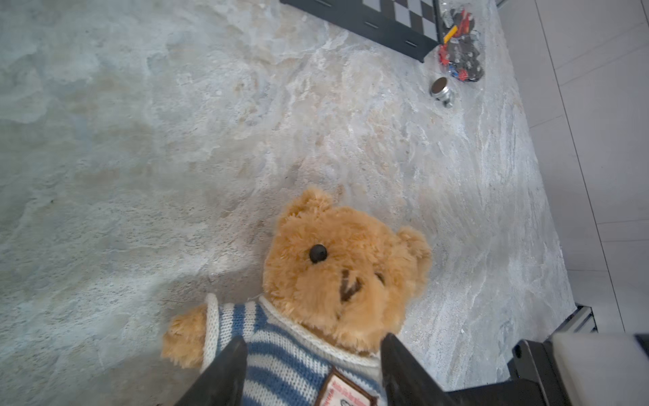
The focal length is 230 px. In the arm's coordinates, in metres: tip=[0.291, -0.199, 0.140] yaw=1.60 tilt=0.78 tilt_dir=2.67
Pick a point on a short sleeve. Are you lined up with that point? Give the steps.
Short sleeve: pixel (230, 323)
Where the gripper would land, going straight down: (264, 314)
Gap right in the image ≈ -0.022 m
Gap up in the image ≈ -0.005 m
Image right, in the arm's axes = (cos(yaw), sin(yaw)) = (cos(1.60), sin(1.60)) = (-0.029, 1.000)
Image up, in the arm's axes = (-sin(yaw), cos(yaw)) = (-1.000, -0.029)
Move = gap right · image right + gap up · image up = -0.022 · (-0.029, 1.000) + (-0.005) · (-1.000, -0.029) = (0.006, -0.022) m
New position = tip + move = (0.291, -0.199) + (0.006, -0.022) = (0.297, -0.221) m
Length of the move = √(0.006² + (-0.022)²) = 0.023 m
Lined up (within 0.02 m)? 0.023 ≥ 0.02, so no
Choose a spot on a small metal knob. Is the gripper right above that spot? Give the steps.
Small metal knob: pixel (441, 89)
Where the gripper would land, going straight down: (264, 314)
Gap right in the image ≈ 0.278 m
Gap up in the image ≈ 0.284 m
Image right, in the arm's axes = (cos(yaw), sin(yaw)) = (cos(1.60), sin(1.60)) = (-0.029, 1.000)
Image up, in the arm's axes = (-sin(yaw), cos(yaw)) = (-1.000, -0.029)
Move = gap right · image right + gap up · image up = 0.278 · (-0.029, 1.000) + 0.284 · (-1.000, -0.029) = (-0.292, 0.270) m
New position = tip + move = (0.291, -0.199) + (-0.292, 0.270) = (-0.001, 0.071) m
Length of the move = √((-0.292)² + 0.270²) = 0.398 m
Lined up (within 0.02 m)? 0.398 ≥ 0.02, so no
